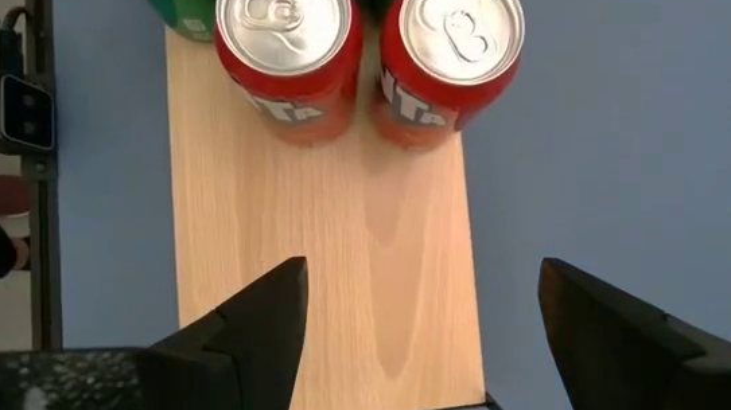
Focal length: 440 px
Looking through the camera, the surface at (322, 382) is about 27.8 cm away.
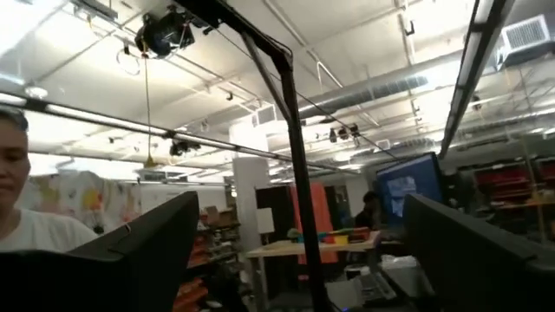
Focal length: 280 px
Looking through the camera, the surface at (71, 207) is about 152.7 cm away.
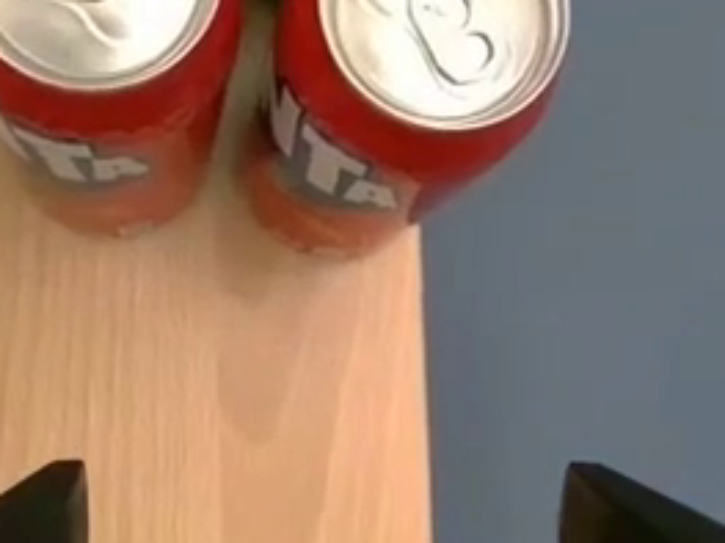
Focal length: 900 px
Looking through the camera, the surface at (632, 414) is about 36.8 cm away.
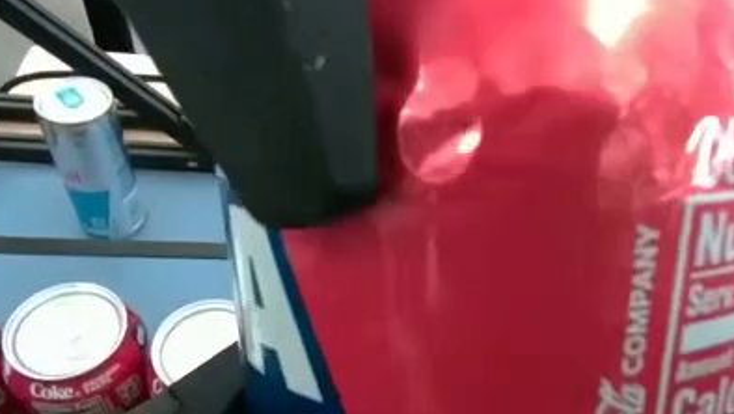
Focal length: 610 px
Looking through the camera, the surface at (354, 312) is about 6.2 cm away.
